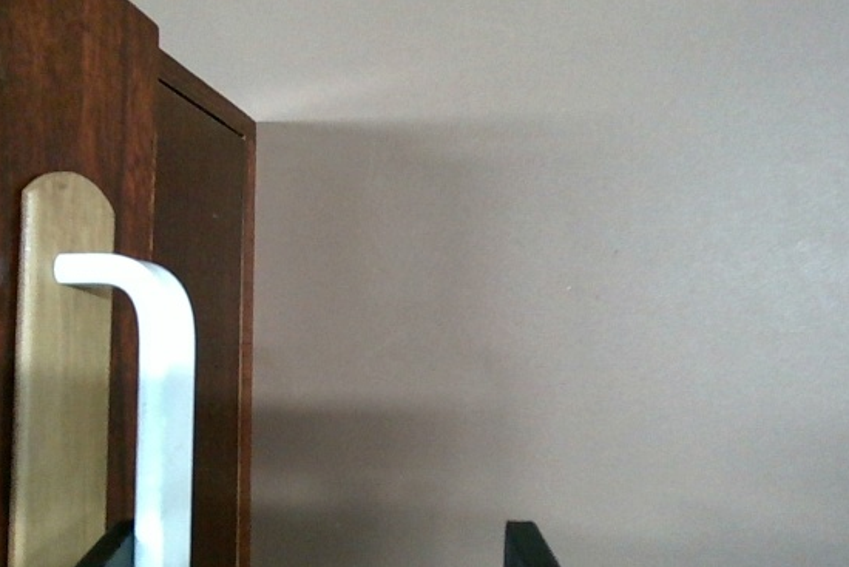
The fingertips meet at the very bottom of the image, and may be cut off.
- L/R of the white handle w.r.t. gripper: left
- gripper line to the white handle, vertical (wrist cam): up 6.2 centimetres
